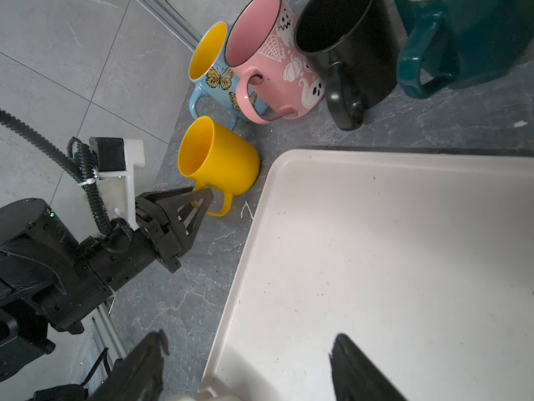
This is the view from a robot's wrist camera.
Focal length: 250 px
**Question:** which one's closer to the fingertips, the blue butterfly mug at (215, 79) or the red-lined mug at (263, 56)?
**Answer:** red-lined mug

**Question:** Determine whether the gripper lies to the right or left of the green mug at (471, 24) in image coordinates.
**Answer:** left

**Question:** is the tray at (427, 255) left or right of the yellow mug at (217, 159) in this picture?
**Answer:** right

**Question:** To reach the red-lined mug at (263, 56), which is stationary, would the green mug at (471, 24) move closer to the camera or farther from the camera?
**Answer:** farther

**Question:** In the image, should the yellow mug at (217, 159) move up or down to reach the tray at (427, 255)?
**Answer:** down

